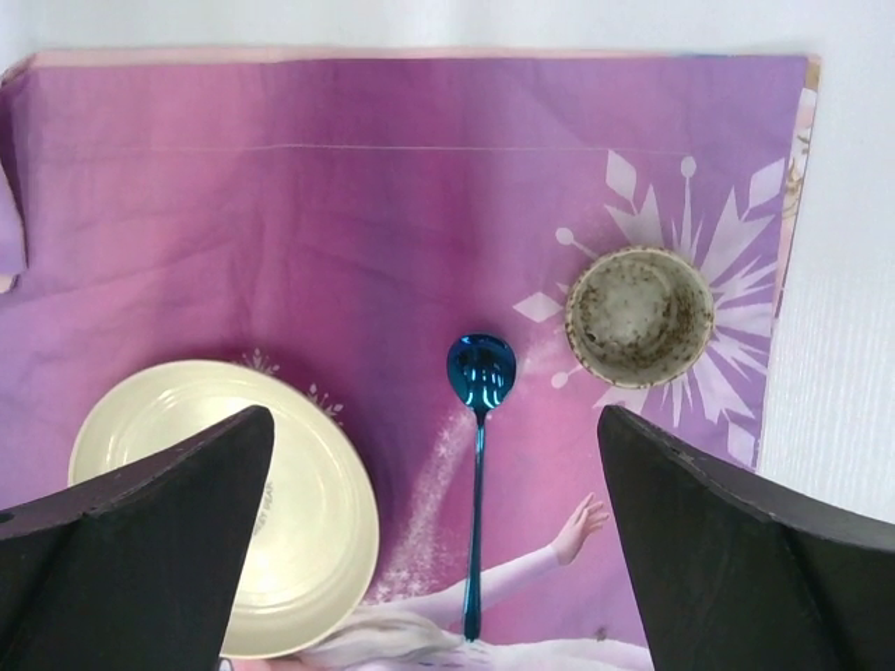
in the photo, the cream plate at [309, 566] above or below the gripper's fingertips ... Below
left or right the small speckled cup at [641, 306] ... Right
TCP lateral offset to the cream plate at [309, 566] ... Left: 85 mm
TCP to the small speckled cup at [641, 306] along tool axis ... 127 mm
